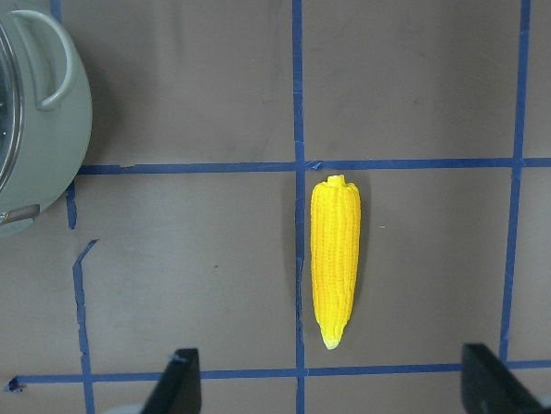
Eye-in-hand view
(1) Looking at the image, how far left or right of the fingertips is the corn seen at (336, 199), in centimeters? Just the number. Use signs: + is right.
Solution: 2.5
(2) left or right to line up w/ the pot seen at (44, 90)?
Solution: left
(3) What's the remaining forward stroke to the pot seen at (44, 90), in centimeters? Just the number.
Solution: 18.4
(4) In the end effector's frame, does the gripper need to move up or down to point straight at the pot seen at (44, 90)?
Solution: up
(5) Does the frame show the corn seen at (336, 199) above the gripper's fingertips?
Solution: yes
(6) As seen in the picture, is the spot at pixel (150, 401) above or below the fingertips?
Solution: below
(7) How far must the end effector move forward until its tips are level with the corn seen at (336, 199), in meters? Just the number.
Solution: 0.270
